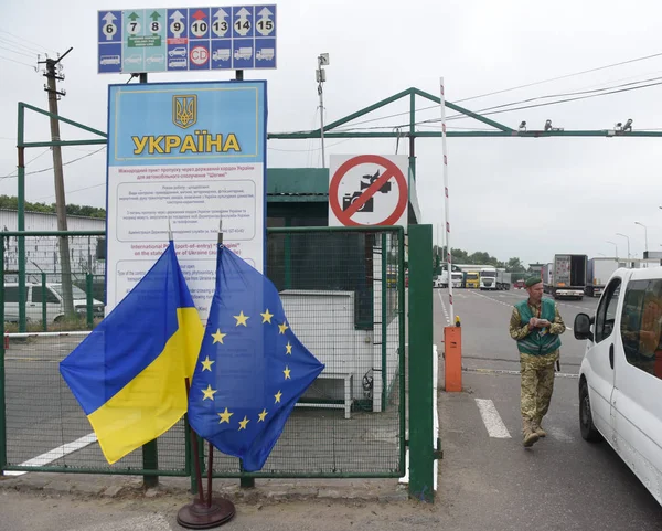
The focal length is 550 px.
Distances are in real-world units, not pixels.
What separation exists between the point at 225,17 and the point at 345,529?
4.11 m

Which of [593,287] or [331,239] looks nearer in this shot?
[331,239]

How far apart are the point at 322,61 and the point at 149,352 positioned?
18.4m

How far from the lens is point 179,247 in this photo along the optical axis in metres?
4.44

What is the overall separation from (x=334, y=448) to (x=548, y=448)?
2361 millimetres

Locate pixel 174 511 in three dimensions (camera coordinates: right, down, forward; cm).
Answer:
(-122, 192, 427)

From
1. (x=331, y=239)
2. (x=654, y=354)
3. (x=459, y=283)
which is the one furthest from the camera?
(x=459, y=283)

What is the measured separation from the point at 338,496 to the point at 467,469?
142cm

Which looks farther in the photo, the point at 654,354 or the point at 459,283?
the point at 459,283

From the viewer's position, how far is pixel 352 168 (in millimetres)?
5121

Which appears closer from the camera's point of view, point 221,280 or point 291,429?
point 221,280

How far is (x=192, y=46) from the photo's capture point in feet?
15.0

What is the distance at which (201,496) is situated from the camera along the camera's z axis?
13.5ft

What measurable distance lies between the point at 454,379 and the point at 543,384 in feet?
9.38

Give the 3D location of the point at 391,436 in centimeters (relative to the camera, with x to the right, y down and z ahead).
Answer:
(64, 181, 580)

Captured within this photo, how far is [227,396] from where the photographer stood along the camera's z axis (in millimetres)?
3863

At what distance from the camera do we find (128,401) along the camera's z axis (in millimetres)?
4094

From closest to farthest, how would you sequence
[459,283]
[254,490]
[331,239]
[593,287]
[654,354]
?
1. [654,354]
2. [254,490]
3. [331,239]
4. [593,287]
5. [459,283]

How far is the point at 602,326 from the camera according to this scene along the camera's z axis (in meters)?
5.59

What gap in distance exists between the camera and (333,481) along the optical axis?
4.87 metres

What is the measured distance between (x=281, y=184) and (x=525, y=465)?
15.2 ft

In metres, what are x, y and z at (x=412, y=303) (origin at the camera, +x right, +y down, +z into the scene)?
(0.64, 0.30, 4.34)

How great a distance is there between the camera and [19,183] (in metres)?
14.6
